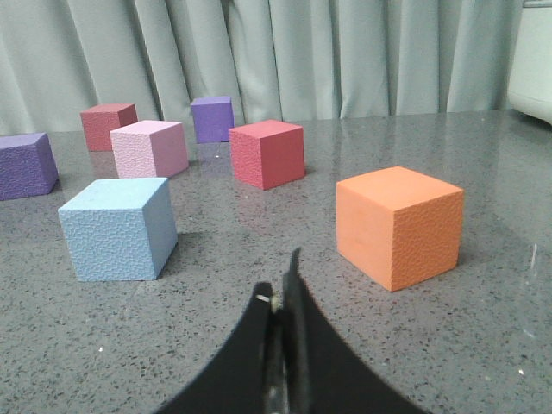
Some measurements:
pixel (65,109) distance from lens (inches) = 30.8
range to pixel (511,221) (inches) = 14.2
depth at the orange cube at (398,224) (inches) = 10.3
